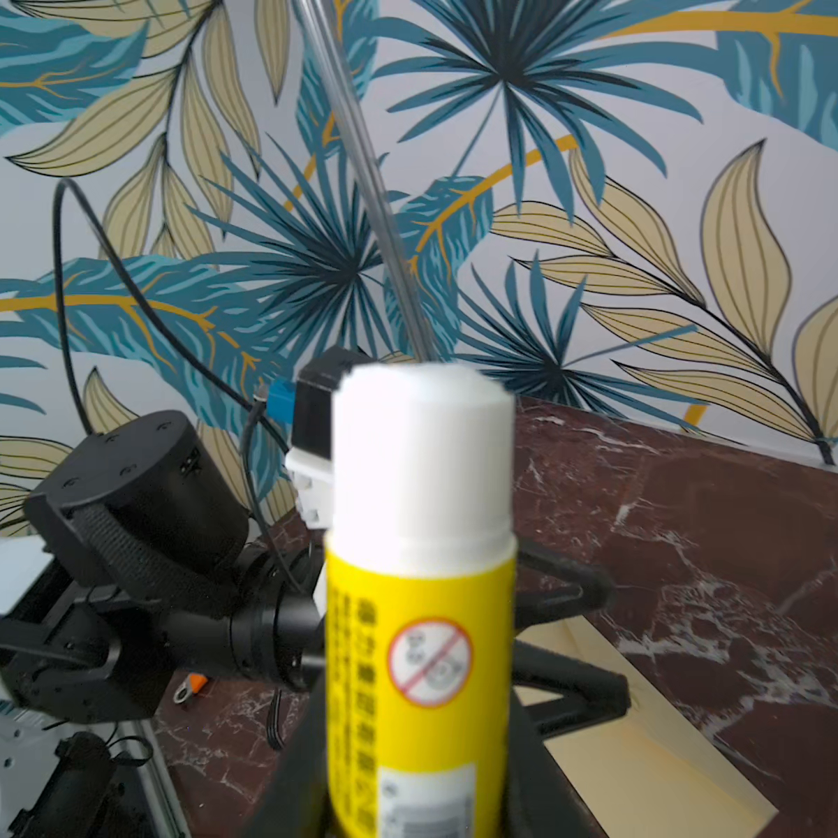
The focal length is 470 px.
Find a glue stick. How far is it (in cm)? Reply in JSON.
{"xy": [418, 542], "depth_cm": 4.8}
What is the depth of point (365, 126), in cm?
80.7
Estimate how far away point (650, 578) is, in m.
0.51
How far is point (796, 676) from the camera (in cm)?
40.4
